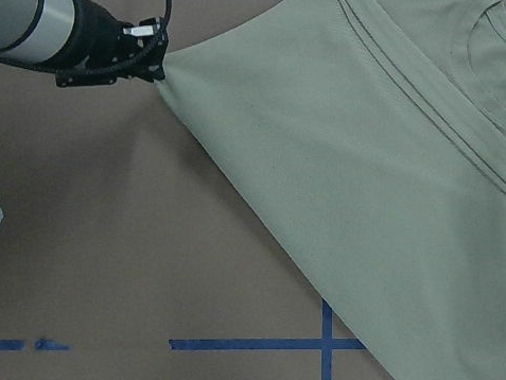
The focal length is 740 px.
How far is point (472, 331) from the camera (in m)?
0.75
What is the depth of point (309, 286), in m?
0.78
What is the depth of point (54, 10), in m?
0.60
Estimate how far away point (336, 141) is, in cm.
83.1
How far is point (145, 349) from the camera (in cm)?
75.6
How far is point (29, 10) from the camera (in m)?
0.57
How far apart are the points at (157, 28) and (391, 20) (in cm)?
28.9
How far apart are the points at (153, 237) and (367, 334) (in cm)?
24.9
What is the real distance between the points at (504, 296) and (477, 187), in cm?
11.8
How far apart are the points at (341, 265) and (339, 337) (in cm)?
7.1
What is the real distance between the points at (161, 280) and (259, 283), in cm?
10.3
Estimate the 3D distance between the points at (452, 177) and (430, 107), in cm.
8.5
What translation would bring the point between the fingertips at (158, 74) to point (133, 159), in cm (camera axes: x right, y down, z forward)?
-3.3, 9.4, 1.8
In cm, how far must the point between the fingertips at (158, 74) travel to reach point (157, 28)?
10.7
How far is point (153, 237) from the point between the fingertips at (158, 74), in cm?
17.4
